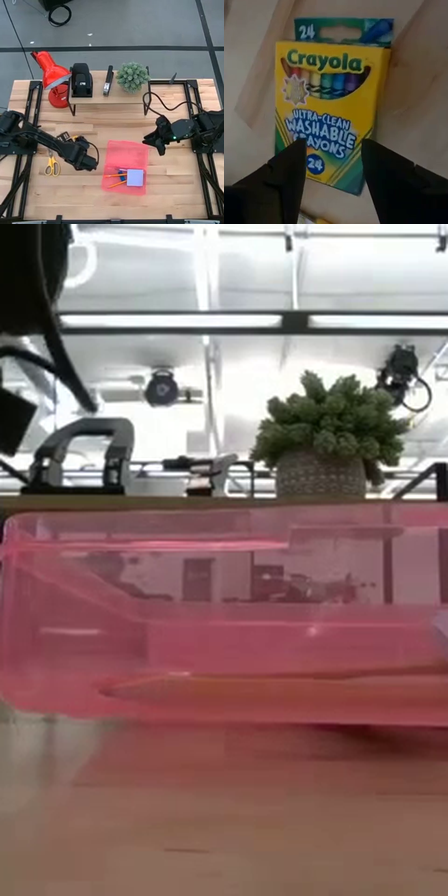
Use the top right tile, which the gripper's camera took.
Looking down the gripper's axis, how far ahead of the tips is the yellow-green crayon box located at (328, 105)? Around 2.7cm to go.
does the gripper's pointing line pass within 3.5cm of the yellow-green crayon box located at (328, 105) yes
